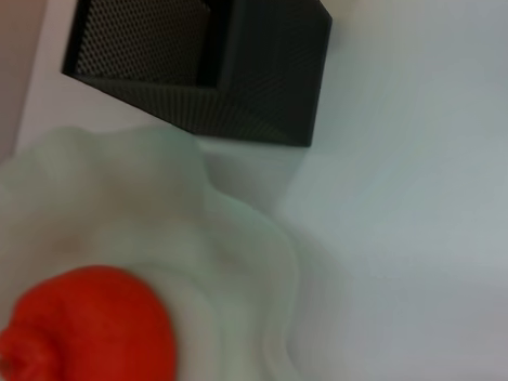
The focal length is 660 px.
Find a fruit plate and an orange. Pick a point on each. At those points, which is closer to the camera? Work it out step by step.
Fruit plate: pixel (216, 260), depth ≈ 33.3 cm
Orange: pixel (87, 337), depth ≈ 29.9 cm
Depths: 29.9 < 33.3
Answer: orange
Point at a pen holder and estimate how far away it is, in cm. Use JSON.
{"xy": [199, 69], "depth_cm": 36.3}
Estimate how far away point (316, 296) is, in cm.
31.8
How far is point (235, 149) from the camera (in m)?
0.351
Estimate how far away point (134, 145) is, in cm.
31.4
